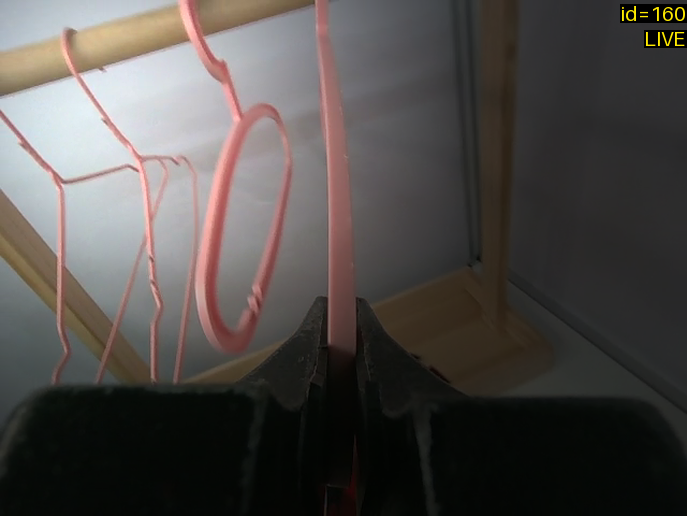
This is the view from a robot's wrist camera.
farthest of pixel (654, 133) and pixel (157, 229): pixel (157, 229)
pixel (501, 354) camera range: 686 mm
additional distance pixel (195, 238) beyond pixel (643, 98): 212 mm
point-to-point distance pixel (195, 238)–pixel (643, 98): 646 mm
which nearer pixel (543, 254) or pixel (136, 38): pixel (136, 38)
